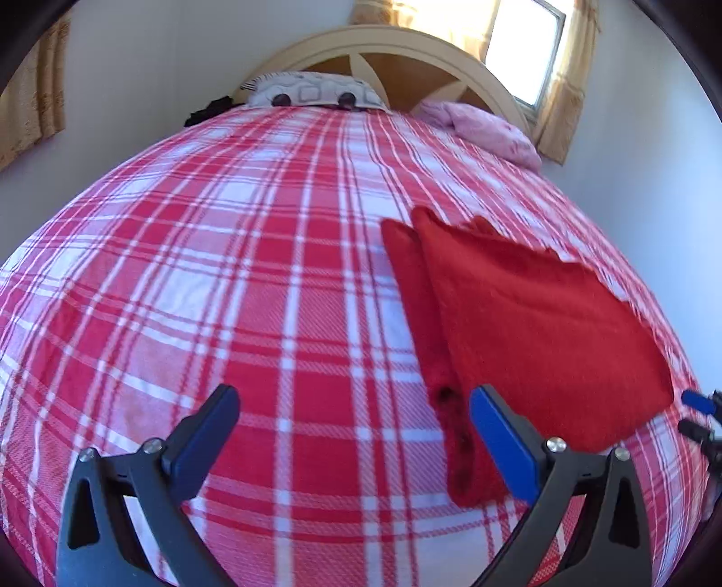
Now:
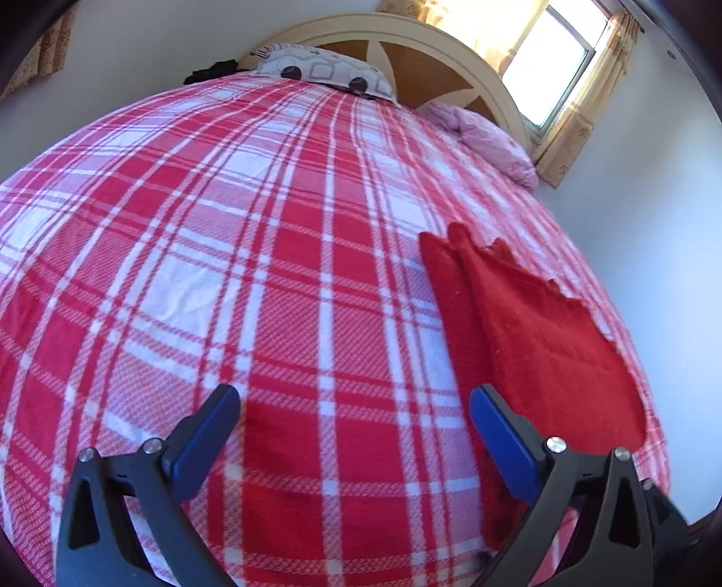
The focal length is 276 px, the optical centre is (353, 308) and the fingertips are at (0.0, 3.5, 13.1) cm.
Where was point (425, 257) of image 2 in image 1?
[385, 240]
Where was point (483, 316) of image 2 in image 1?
[431, 278]
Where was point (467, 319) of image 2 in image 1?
[422, 284]
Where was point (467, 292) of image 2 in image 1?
[422, 262]
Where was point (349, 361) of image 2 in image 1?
[311, 328]
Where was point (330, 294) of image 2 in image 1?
[299, 281]
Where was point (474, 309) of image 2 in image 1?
[426, 274]
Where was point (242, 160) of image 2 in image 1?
[232, 190]
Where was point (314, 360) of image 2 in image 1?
[281, 329]
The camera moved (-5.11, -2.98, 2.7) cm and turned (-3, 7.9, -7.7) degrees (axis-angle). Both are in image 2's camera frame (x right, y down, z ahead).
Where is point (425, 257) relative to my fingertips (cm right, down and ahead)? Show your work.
Match in image 1: (385, 240)
Lens distortion: small
Corrected for the turn = (385, 240) rotated by (3, -7.9, 7.7) degrees = (357, 228)
Shift in x = 357 - 425 = -68 px
Pixels from centre = 357 - 353 = 4 px
Depth = (focal length * move right - pixels from centre * move ahead) / shift = (276 * (-5.11) - 4 * 2.7) / (-68) = (-1410.36 - 10.8) / (-68) = -1421.16 / (-68) = 20.9 cm
Right of the camera ~ 5.7 cm
Down from the camera ~ -4.0 cm
From the fingertips = (right, down, depth) - fingertips = (5.7, -4.0, 20.9) - (0.0, 3.5, 13.1) = (5.7, -7.5, 7.8) cm
Between the fingers? no
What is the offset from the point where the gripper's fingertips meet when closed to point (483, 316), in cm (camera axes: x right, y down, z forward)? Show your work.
Match in image 1: (431, 278)
Lens distortion: too large to triangulate
Depth by eye ~ 16.3 cm
Right of the camera ~ 8.3 cm
Down from the camera ~ 0.5 cm
From the fingertips = (right, down, depth) - fingertips = (8.3, 0.5, 16.3) - (0.0, 3.5, 13.1) = (8.3, -3.0, 3.2) cm
Between the fingers? no
